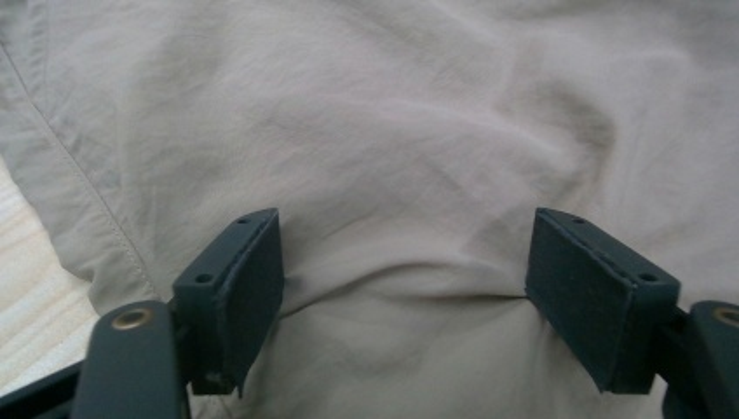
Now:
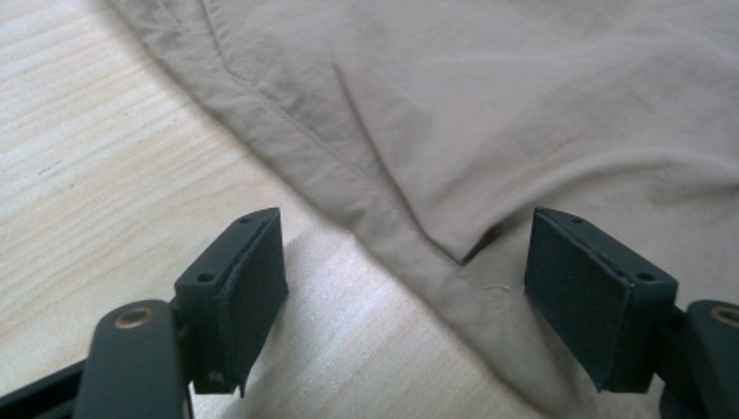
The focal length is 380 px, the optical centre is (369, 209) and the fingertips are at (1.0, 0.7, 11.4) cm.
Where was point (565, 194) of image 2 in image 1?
[453, 153]
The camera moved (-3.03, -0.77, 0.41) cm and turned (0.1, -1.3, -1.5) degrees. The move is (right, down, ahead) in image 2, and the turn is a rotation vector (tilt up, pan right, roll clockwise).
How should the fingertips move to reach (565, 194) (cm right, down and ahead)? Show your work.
In image 1: (453, 153)
Lens distortion: small
Corrected for the turn = (453, 153) rotated by (-0.1, 1.3, 1.5) degrees = (464, 156)
Shift in x = 464 − 565 = -101 px
Pixels from centre = 464 − 369 = 95 px
Depth = (focal length × move right − pixels from centre × move ahead) ÷ shift = (380 × (-3.03) − 95 × 0.41) ÷ (-101) = (-1151.4 − 38.95) ÷ (-101) = -1190.35 ÷ (-101) = 11.8 cm
Right of the camera = (x − centre x) × depth ÷ focal length = (565 − 369) × 11.8 ÷ 380 = 6.1 cm
Down from the camera = (y − centre y) × depth ÷ focal length = (194 − 209) × 11.8 ÷ 380 = -0.5 cm
Offset = (right, down, depth) − fingertips = (6.1, -0.5, 11.8) − (1.0, 0.7, 11.4) = (5.1, -1.2, 0.4) cm
Between the fingers? no
